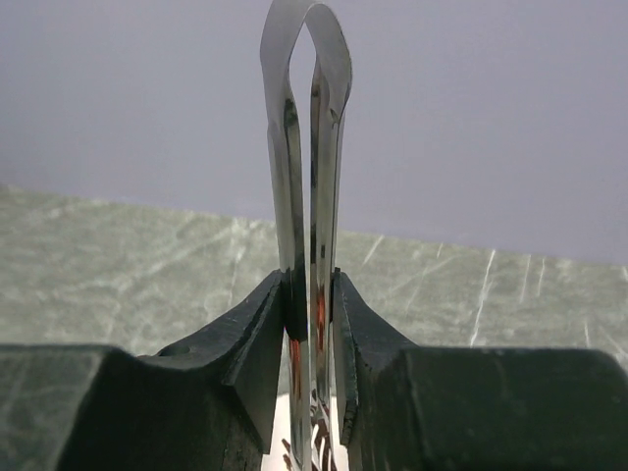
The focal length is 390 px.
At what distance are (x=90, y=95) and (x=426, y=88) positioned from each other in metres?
0.428

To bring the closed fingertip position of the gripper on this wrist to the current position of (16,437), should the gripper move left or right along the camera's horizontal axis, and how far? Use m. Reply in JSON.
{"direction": "left", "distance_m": 0.018}

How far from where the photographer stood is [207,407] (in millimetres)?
57

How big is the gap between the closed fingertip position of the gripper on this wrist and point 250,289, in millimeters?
334

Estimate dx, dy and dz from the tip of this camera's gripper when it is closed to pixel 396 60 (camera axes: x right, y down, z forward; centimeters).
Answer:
(8.4, -19.9, 25.2)

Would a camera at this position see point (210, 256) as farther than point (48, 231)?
No

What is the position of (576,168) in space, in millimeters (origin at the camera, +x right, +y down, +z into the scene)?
(291, -74, 436)

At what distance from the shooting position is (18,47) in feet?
1.577

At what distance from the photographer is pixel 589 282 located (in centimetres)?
47.6

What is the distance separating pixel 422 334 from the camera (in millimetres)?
422

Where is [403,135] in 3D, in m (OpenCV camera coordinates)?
(0.097, -0.115, 0.454)

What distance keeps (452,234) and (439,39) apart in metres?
0.248

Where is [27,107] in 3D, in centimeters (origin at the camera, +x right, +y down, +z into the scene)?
(-41.3, -17.7, 53.7)

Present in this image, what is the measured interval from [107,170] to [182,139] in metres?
0.150

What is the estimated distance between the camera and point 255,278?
0.483 m

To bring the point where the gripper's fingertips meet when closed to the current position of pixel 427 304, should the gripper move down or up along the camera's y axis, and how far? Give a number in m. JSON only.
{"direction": "down", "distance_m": 0.065}

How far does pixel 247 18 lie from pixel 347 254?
0.299 meters

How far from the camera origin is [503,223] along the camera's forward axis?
500 millimetres

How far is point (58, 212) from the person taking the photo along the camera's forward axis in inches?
23.02

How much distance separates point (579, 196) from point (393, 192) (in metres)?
0.219

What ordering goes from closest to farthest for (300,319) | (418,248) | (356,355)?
1. (356,355)
2. (300,319)
3. (418,248)

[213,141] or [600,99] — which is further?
[213,141]

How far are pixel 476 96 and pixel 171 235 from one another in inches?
16.79

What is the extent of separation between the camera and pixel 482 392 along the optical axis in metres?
0.032

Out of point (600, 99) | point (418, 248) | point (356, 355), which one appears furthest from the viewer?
point (418, 248)

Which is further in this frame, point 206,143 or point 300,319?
point 206,143

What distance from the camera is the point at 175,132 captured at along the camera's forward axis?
1.687 ft
